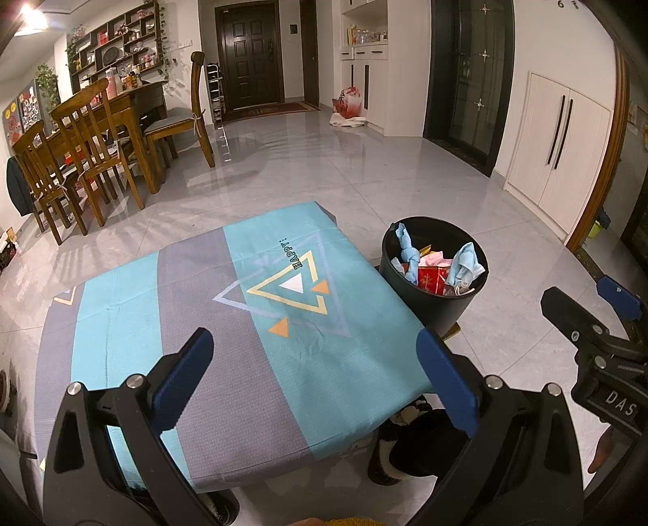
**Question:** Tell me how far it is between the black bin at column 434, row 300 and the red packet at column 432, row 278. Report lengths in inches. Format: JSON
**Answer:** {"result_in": 3.4}

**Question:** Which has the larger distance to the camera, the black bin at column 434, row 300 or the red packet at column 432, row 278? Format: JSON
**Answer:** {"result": "red packet"}

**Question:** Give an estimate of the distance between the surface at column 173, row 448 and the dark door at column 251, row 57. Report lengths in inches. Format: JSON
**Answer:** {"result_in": 186.2}

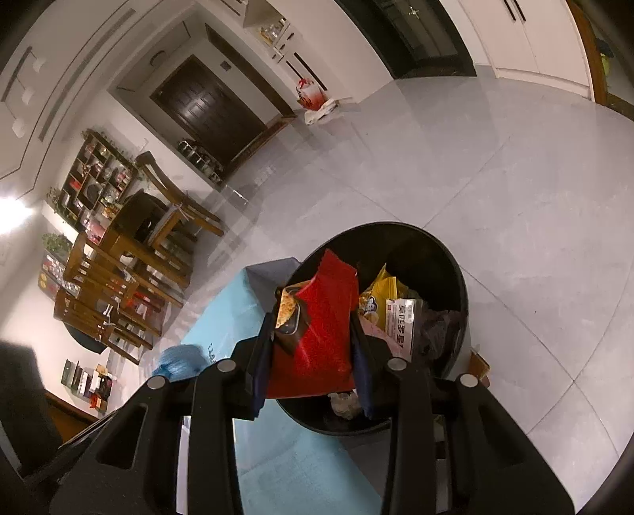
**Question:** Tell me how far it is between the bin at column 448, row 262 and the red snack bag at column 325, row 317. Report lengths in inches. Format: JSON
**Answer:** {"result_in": 5.8}

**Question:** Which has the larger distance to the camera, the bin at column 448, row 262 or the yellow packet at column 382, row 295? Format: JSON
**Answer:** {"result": "yellow packet"}

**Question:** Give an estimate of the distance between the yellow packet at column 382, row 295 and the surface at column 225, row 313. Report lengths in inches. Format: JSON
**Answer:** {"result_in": 12.0}

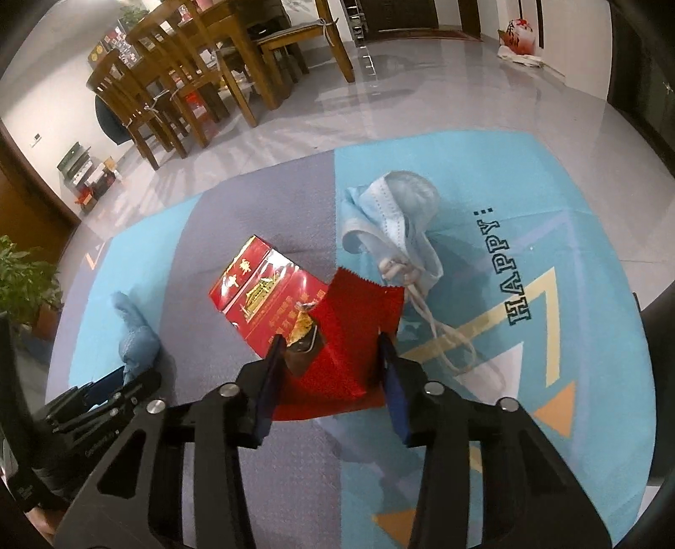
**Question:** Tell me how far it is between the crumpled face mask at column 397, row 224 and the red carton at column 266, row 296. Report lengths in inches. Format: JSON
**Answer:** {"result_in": 3.4}

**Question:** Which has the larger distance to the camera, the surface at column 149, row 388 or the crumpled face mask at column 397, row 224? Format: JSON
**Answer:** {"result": "surface at column 149, row 388"}

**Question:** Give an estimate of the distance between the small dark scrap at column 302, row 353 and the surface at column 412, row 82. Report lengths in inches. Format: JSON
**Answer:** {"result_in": 58.9}

